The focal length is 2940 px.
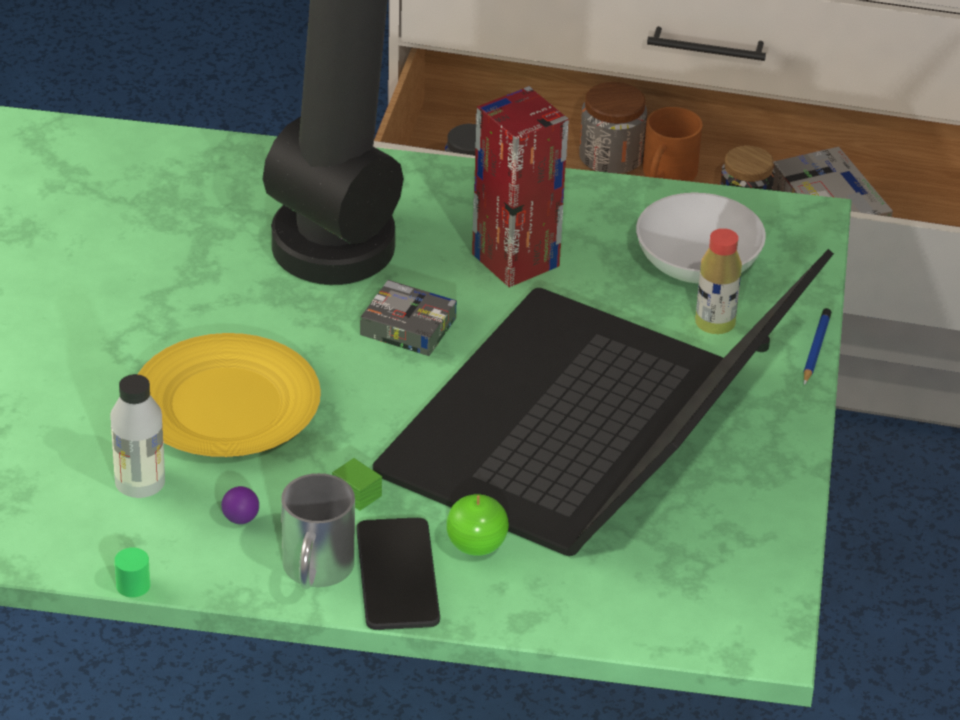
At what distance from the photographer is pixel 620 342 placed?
10.209 feet

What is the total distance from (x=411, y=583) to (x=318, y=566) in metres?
0.092

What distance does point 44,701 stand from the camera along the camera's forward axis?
144.61 inches

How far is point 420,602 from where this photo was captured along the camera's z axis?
2812mm

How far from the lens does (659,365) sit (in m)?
3.083

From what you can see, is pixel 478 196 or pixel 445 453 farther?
pixel 478 196

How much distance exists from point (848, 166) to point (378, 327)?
1000 mm

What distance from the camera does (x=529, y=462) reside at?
2962 mm

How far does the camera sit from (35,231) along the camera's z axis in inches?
127.82

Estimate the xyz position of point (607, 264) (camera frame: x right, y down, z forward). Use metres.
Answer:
(0.140, -0.105, 3.232)

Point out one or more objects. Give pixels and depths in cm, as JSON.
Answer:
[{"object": "ball", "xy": [240, 505], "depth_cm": 287.4}, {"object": "pencil", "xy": [817, 344], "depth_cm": 312.2}]

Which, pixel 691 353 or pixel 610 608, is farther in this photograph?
pixel 691 353

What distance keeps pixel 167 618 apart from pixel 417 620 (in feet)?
0.794

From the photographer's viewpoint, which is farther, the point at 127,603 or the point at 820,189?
the point at 820,189

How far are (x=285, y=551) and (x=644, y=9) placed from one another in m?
1.206

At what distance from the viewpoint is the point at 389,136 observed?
12.635 feet

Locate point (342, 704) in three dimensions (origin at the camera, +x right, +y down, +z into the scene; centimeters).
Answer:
(-17.2, 43.2, 368.4)

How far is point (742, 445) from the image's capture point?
3010mm
